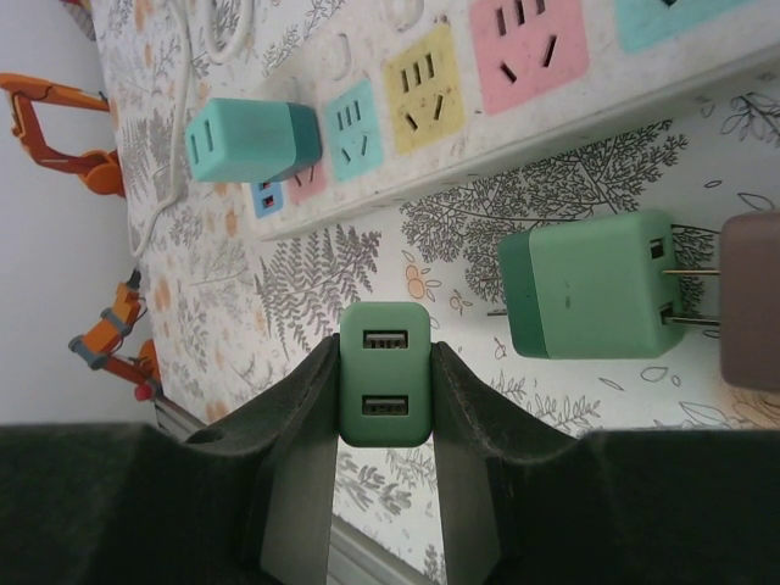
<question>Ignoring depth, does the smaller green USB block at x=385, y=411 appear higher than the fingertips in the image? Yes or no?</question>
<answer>No</answer>
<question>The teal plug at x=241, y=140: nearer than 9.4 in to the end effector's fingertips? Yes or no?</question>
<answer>Yes</answer>
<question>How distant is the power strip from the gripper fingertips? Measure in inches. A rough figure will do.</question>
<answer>3 in</answer>
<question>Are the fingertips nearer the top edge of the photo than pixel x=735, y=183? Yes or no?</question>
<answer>No</answer>
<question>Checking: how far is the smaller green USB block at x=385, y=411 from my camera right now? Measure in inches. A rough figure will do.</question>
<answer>5 in</answer>
